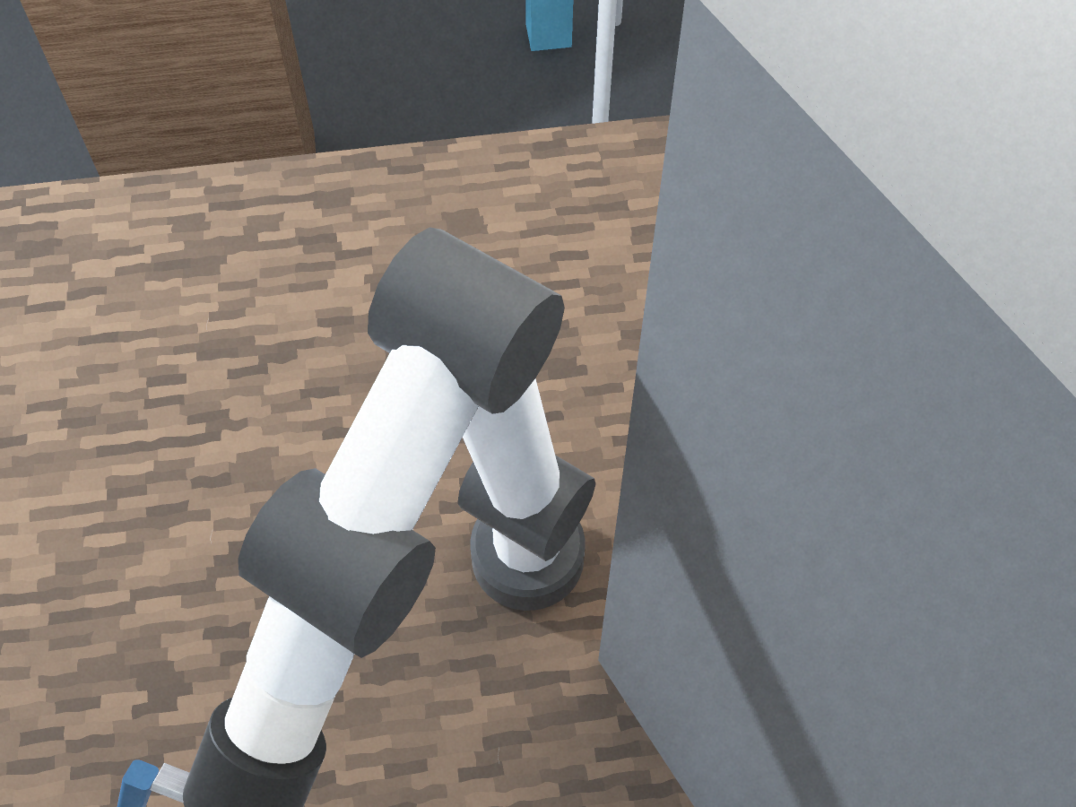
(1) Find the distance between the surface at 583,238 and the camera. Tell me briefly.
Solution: Roughly 113.4cm.
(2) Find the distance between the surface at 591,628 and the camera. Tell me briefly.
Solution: Roughly 95.5cm.
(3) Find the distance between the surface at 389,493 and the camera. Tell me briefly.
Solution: Roughly 60.4cm.
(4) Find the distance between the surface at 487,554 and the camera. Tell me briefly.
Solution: Roughly 94.6cm.
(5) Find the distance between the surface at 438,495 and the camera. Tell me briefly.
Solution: Roughly 100.9cm.
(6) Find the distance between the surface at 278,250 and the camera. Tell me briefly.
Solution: Roughly 112.7cm.
